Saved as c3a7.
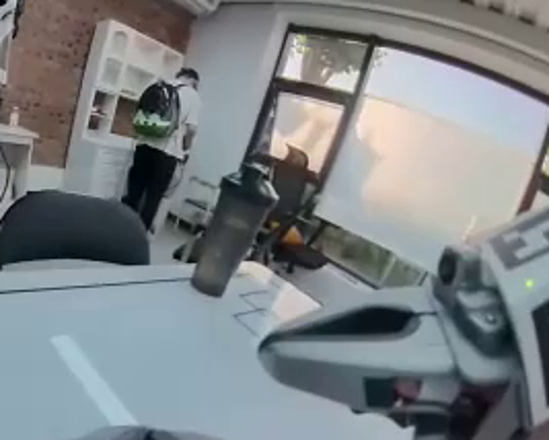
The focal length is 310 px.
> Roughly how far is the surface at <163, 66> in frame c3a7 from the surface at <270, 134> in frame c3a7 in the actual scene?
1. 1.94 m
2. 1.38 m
2.
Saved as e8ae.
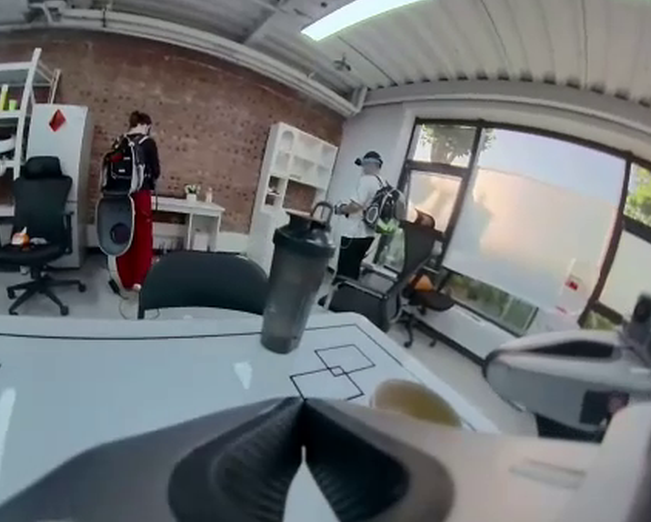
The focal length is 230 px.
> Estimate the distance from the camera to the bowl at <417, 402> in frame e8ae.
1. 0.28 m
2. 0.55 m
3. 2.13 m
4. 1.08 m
1.
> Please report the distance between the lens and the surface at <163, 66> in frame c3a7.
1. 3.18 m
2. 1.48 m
1.
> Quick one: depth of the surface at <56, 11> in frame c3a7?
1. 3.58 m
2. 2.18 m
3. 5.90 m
2.
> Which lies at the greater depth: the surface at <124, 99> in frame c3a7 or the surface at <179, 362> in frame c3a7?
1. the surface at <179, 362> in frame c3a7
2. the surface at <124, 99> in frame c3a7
2.
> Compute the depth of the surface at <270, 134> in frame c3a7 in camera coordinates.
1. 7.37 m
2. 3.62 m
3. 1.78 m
2.
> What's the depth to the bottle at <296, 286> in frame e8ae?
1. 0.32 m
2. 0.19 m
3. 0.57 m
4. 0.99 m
1.
